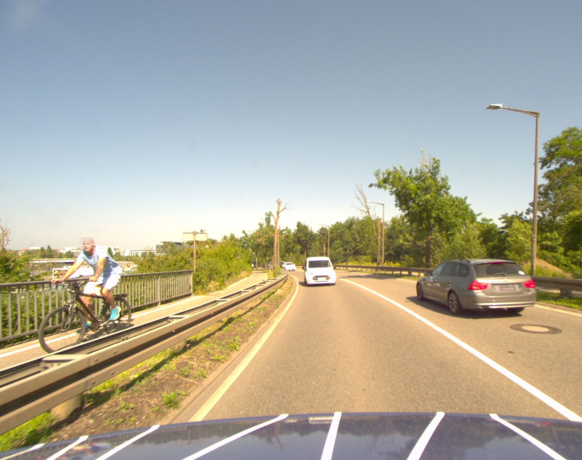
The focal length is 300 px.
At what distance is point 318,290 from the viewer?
16.4m

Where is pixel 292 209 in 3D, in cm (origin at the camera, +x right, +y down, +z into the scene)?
(28, -129, 2010)

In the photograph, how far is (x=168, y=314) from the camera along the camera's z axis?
8828 millimetres

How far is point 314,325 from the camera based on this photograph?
7602 millimetres

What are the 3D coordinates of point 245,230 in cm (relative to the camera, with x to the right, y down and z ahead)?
(-887, 17, 6571)

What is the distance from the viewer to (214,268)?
51.3 ft

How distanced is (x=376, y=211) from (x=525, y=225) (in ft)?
51.9

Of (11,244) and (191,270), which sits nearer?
(11,244)

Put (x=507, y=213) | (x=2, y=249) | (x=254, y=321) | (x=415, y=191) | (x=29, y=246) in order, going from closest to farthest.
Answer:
(x=254, y=321)
(x=2, y=249)
(x=29, y=246)
(x=415, y=191)
(x=507, y=213)

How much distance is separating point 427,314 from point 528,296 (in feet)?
10.8

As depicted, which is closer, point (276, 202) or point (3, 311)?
point (3, 311)

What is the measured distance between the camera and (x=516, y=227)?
2035 centimetres

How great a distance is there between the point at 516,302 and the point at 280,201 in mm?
16439

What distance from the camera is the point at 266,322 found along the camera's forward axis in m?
7.94

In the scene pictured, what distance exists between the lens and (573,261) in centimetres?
2166

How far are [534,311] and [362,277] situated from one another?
820 inches

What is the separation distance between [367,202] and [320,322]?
106ft

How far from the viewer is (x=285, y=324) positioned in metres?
8.01

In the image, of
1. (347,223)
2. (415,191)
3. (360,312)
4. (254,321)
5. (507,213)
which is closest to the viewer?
(254,321)

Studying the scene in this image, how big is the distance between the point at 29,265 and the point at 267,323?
9.28 m

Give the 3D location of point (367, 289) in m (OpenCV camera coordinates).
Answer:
(4.09, 3.11, 15.28)

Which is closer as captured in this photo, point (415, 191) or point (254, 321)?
point (254, 321)

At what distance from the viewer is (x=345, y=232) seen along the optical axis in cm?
4286
